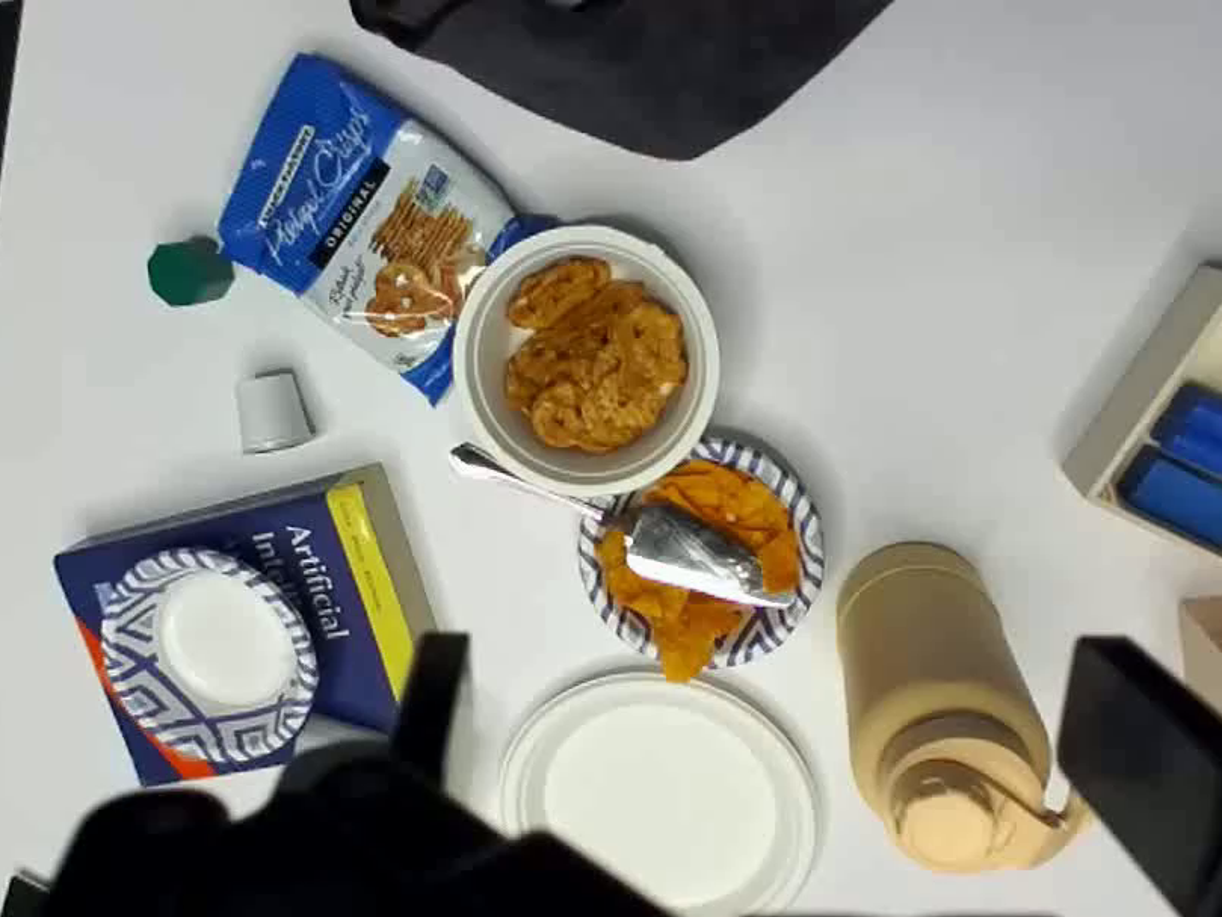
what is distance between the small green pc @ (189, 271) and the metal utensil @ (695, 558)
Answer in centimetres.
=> 35.7
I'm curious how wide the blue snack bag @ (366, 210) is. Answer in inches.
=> 6.1
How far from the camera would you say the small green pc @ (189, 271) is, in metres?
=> 0.678
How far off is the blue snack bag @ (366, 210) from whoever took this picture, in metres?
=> 0.661
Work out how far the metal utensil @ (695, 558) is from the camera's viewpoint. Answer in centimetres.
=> 68.5
